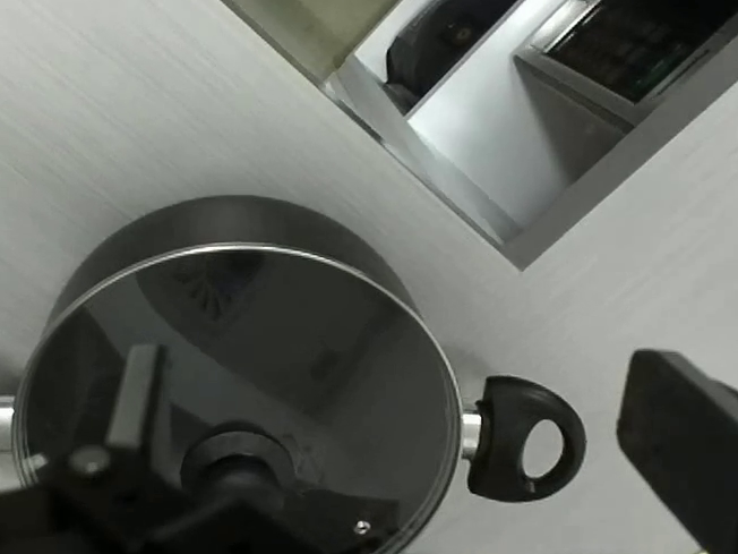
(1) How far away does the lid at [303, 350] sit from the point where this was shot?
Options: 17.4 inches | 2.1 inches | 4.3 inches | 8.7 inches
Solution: 17.4 inches
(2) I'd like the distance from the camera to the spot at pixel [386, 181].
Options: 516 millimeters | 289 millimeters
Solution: 516 millimeters
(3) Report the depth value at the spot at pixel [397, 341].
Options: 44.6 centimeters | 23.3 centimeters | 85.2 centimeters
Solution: 44.6 centimeters
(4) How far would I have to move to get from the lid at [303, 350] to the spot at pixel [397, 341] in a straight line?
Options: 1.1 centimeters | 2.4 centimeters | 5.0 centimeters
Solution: 5.0 centimeters
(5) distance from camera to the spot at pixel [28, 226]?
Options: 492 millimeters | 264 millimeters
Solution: 492 millimeters
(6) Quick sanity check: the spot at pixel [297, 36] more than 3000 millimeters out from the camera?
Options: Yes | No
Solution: No
